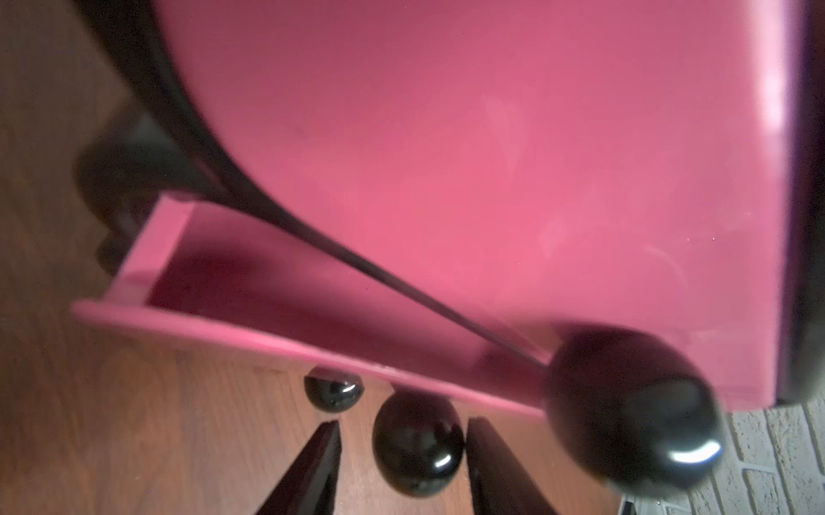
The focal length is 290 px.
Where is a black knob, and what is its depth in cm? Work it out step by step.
Location: (417, 430)
Edge pixels: (373, 435), (462, 454)
Apparent size = √((462 − 373)² + (454 − 435)²) = 91 px
True size ≈ 2.7 cm
Distance = focal length × true size ÷ apparent size = 290 × 2.7 ÷ 91 = 8.6 cm
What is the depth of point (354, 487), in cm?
17.2
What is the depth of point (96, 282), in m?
0.116
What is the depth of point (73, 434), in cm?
10.5
